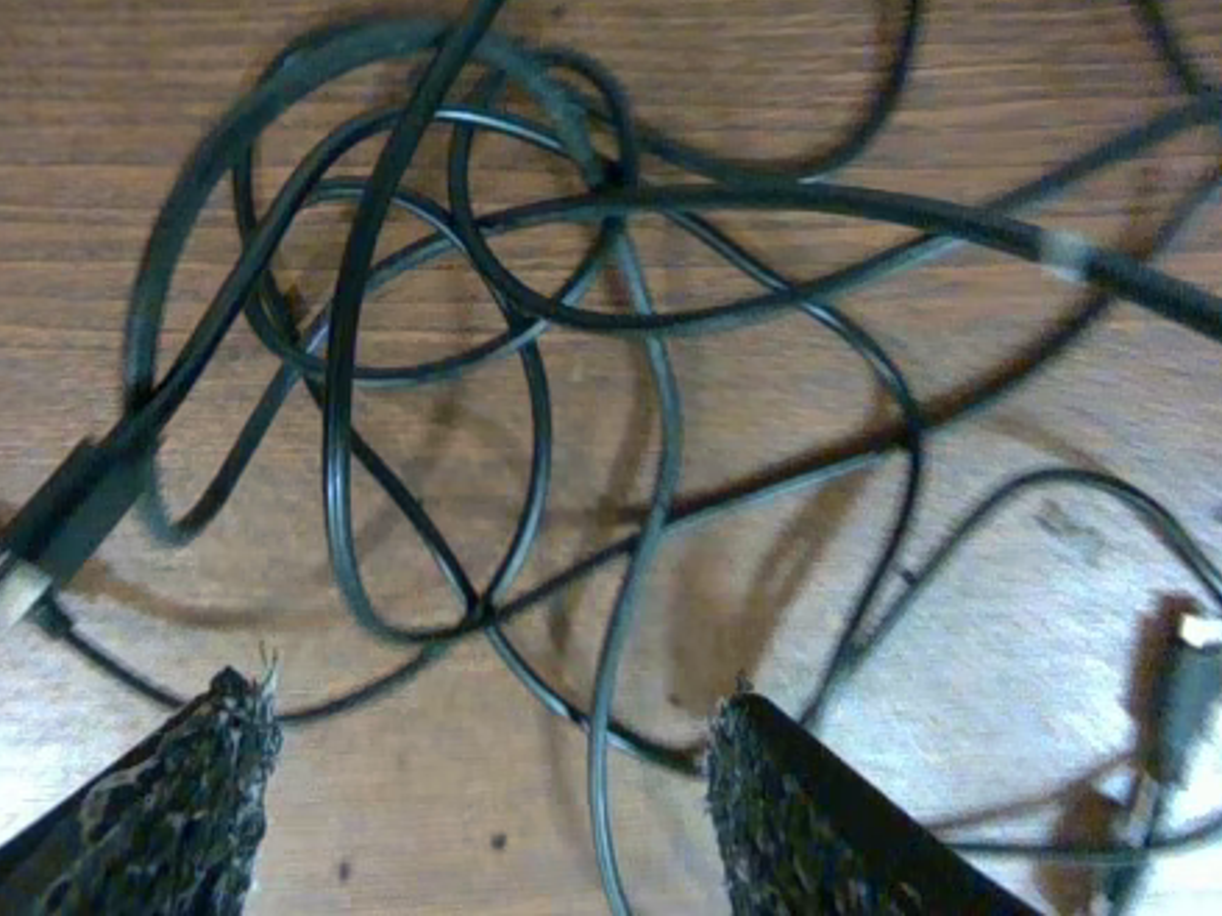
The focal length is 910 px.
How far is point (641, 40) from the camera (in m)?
0.168
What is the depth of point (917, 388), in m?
0.184
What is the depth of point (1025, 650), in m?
0.199
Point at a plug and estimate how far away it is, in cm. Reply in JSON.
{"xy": [90, 494], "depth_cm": 18.6}
